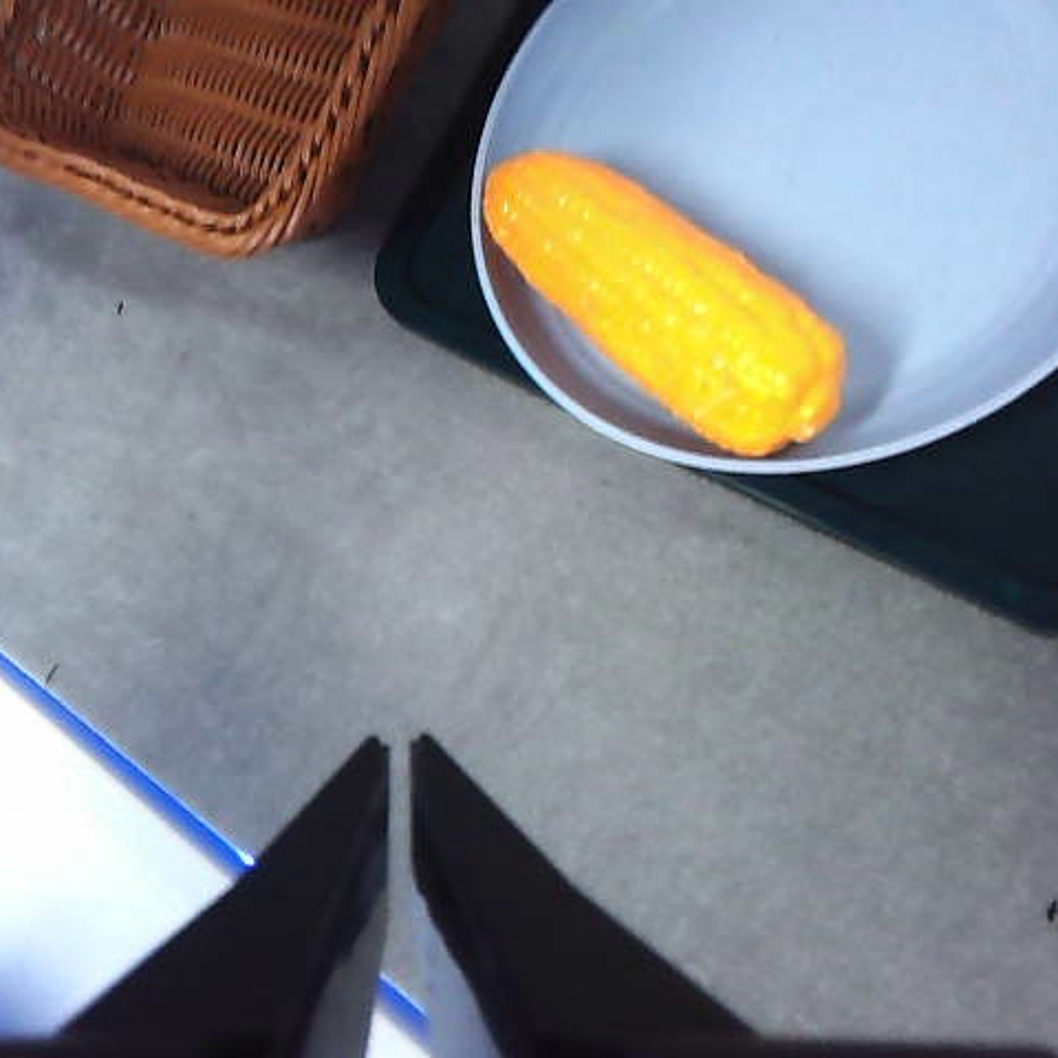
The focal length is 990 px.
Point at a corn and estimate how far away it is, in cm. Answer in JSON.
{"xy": [664, 303], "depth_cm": 28.9}
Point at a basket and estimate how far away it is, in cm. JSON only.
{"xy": [190, 98], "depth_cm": 43.5}
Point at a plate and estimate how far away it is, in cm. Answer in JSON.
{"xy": [907, 135], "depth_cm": 30.6}
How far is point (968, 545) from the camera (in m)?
0.277
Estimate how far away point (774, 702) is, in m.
0.294
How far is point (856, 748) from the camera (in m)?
0.283
